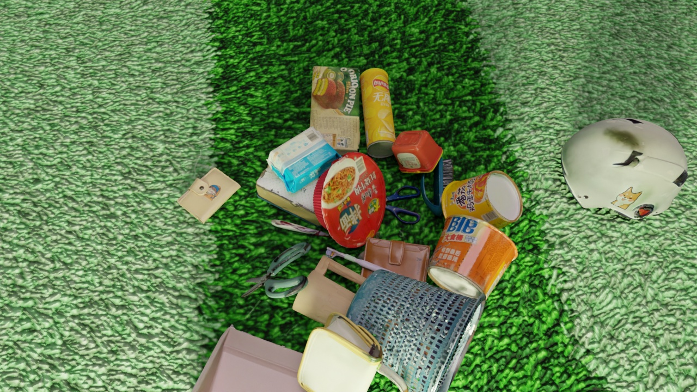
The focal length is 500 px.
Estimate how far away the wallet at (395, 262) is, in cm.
99.6
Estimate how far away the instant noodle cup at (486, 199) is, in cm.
101.9
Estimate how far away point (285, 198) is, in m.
1.042
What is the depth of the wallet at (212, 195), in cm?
107.7
